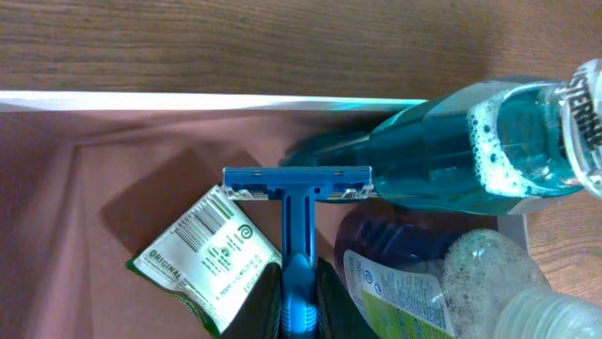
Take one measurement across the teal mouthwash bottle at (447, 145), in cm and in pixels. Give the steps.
Actual span ≈ 3.2 cm
Opposite edges: (439, 99), (459, 210)
Apparent span = √((459 − 439)² + (210 − 99)²) = 113 px
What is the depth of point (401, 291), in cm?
13.9
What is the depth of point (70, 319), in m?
0.151
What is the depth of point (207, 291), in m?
0.148
